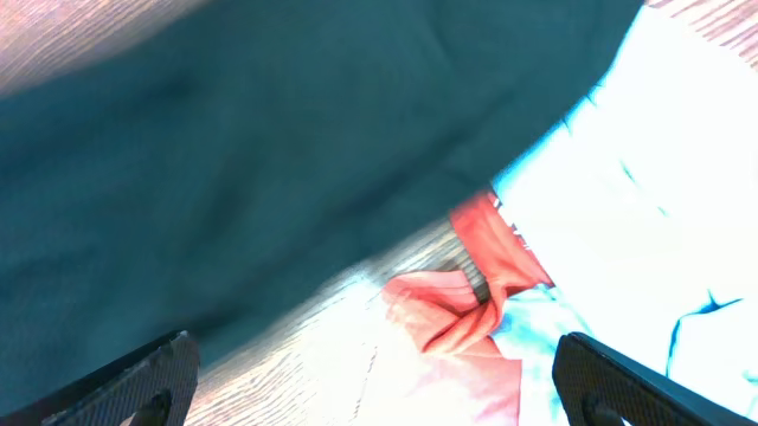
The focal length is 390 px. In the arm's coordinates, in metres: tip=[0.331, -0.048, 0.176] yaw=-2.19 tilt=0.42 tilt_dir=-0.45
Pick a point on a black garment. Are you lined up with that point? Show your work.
Black garment: pixel (230, 160)
Going straight down, the gripper lands at: (397, 256)
Error right in the image: about -0.126 m
Error up in the image: about 0.071 m
Image right, in the arm's axes = (cos(yaw), sin(yaw)) = (cos(-2.19), sin(-2.19)) = (-0.580, -0.814)
Image up, in the arm's axes = (-sin(yaw), cos(yaw)) = (0.814, -0.580)
Move = error right * image right + error up * image up = -0.126 * (-0.580, -0.814) + 0.071 * (0.814, -0.580) = (0.131, 0.061) m
New position = tip + move = (0.331, -0.048) + (0.131, 0.061) = (0.462, 0.013) m
Distance to move = sqrt(0.131^2 + 0.061^2) = 0.145 m
Lined up (within 0.02 m)? 0.145 >= 0.02, so no
